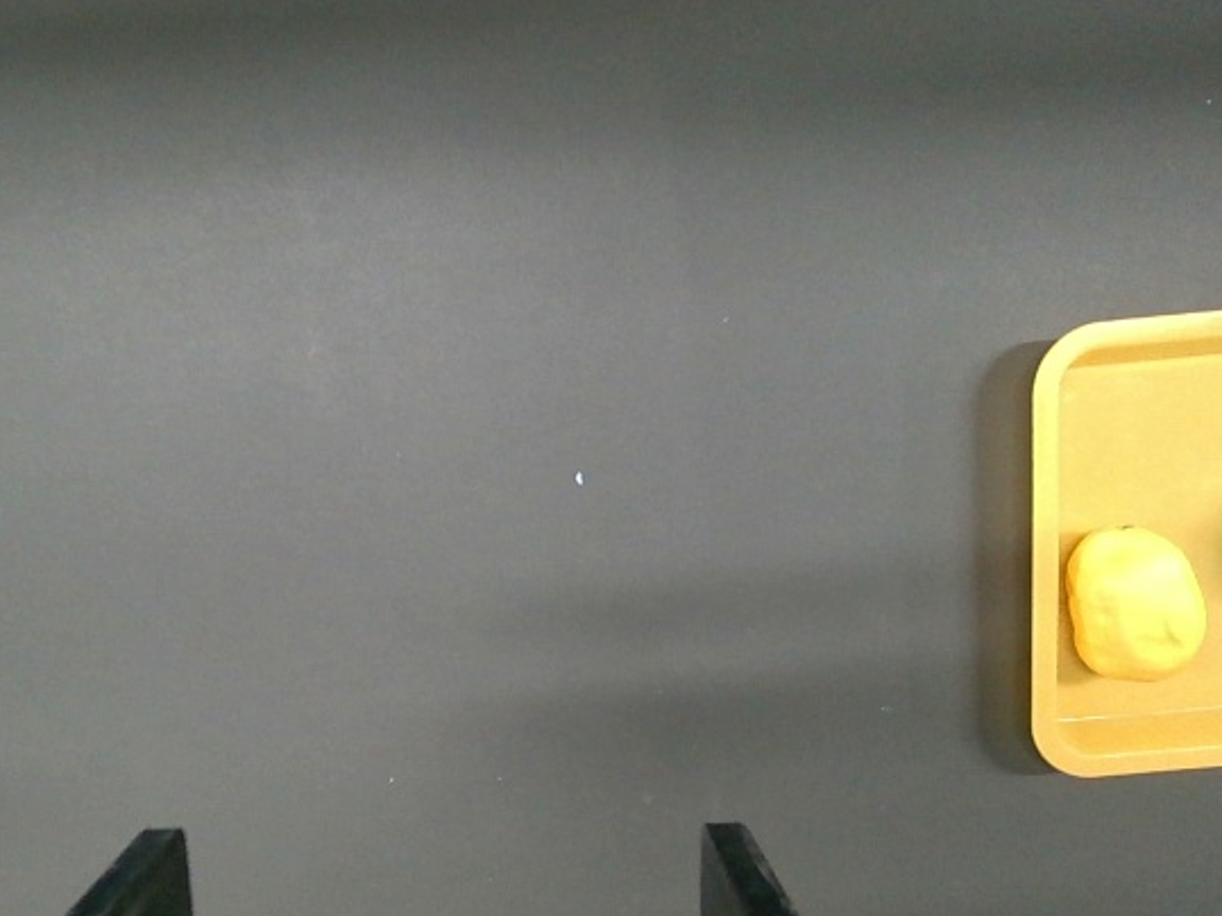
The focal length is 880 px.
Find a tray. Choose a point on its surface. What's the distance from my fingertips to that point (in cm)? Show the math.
Where the fingertips would meet: at (448, 883), depth ≈ 16.4 cm
Tray: at (1127, 393), depth ≈ 50.4 cm
Ahead = object depth − fingertip depth = 50.4 − 16.4 = 34.0 cm
Right of the fingertips ≈ 37.1 cm
Down from the fingertips ≈ -15.4 cm
Distance = √(ahead² + right² + down²) = √(34.0² + 37.1² + (-15.4)²) = 52.6 cm
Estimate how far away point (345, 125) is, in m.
0.487
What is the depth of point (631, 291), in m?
0.500
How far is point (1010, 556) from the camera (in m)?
0.523
